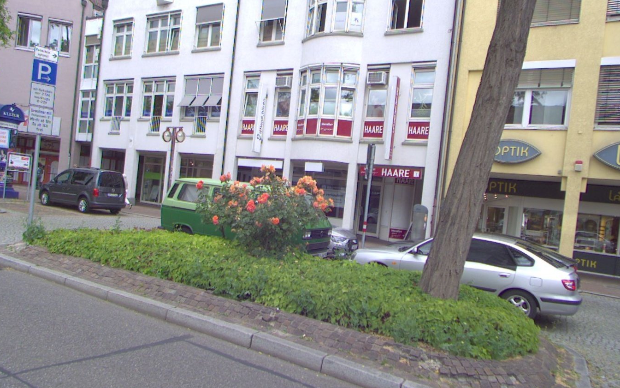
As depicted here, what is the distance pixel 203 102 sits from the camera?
22.6 metres

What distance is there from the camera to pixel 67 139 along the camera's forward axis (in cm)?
2943

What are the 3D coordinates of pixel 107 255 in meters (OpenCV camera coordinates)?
(-3.21, 0.94, 7.05)

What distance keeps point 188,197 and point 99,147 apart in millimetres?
17713

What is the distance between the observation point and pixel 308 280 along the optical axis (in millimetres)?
5965

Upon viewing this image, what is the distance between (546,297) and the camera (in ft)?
26.2

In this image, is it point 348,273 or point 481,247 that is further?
point 481,247

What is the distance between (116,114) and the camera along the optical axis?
27867 mm

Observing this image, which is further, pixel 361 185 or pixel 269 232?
pixel 361 185

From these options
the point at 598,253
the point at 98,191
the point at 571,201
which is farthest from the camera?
the point at 98,191

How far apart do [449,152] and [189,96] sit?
13.5 meters

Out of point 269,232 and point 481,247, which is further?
point 481,247

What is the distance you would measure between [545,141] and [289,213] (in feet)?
39.2

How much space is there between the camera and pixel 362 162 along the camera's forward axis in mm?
18547

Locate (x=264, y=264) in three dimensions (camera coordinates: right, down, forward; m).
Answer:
(-0.65, 0.96, 6.43)

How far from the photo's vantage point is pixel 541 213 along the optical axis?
1822cm

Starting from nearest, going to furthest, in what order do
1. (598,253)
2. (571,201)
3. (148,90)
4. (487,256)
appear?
(487,256)
(571,201)
(598,253)
(148,90)

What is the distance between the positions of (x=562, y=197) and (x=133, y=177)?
67.9 feet

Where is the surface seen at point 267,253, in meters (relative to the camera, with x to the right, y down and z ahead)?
(-0.65, 0.87, 6.80)

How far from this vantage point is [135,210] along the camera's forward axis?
22.2m

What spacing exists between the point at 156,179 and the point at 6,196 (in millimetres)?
8756

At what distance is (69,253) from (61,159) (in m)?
25.4

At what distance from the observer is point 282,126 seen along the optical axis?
20.7 meters
